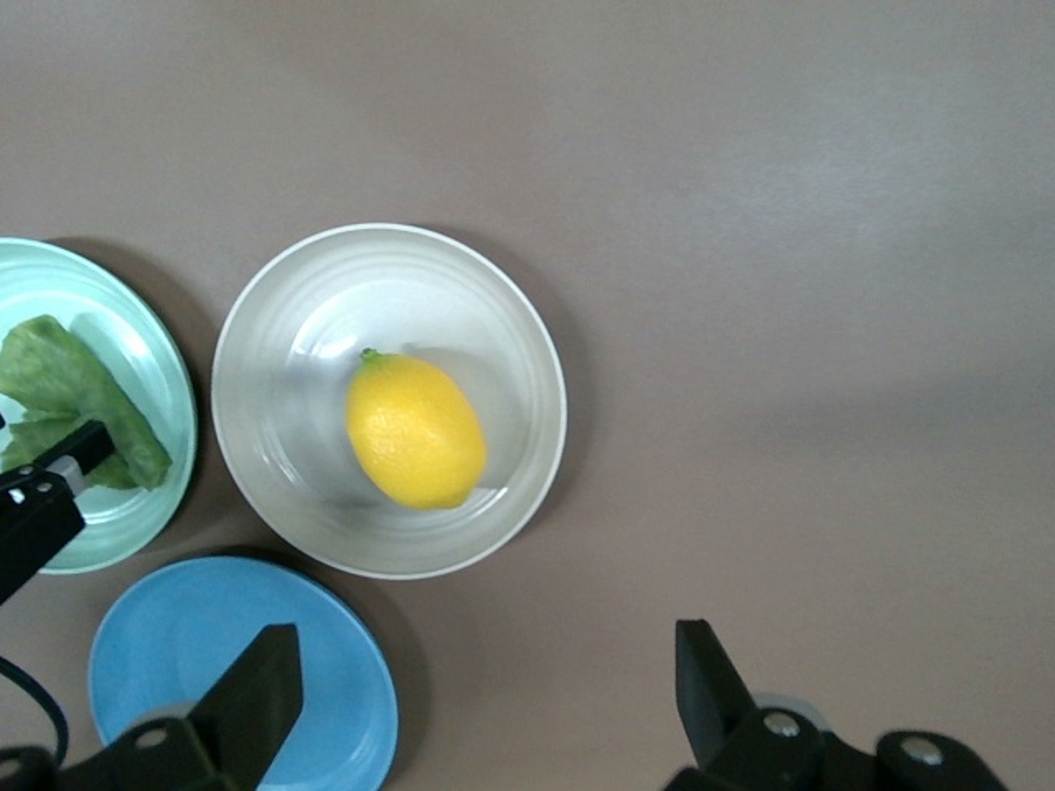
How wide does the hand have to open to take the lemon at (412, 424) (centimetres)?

6.6 centimetres.

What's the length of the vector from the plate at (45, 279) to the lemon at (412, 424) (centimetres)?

24.2 centimetres.

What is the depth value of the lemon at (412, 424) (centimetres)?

30.6 centimetres.

